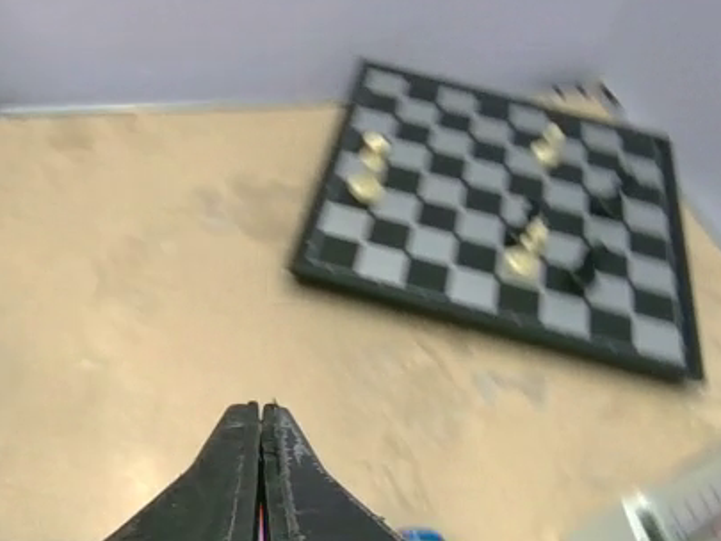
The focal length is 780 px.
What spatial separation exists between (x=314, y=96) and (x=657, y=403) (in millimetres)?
460

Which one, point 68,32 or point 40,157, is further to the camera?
point 68,32

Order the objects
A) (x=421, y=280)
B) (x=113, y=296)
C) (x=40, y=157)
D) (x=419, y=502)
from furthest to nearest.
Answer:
(x=40, y=157) > (x=421, y=280) > (x=113, y=296) > (x=419, y=502)

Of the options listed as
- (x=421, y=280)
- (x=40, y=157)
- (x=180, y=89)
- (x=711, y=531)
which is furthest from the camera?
(x=180, y=89)

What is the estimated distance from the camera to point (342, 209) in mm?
639

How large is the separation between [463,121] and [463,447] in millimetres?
353

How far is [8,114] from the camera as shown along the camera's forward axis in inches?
27.05

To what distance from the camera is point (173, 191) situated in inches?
25.45

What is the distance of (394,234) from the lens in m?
0.629

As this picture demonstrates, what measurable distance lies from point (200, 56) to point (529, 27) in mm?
354

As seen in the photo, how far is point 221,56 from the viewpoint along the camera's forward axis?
0.767 metres

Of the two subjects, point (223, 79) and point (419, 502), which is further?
point (223, 79)

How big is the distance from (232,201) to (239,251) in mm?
60

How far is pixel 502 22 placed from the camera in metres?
0.851

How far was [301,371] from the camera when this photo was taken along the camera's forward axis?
1.774ft

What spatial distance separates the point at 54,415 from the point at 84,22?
1.289 feet

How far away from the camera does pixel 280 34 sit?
77.2cm

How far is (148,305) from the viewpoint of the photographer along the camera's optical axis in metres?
0.554

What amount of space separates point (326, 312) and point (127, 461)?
191mm

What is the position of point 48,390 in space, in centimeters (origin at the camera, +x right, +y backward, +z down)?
(-20.6, -48.6, 7.9)

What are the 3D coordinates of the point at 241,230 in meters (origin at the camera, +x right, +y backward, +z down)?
(-0.099, -0.627, -0.032)

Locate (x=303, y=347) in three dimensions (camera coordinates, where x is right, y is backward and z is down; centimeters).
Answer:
(-4.2, -55.5, 5.6)
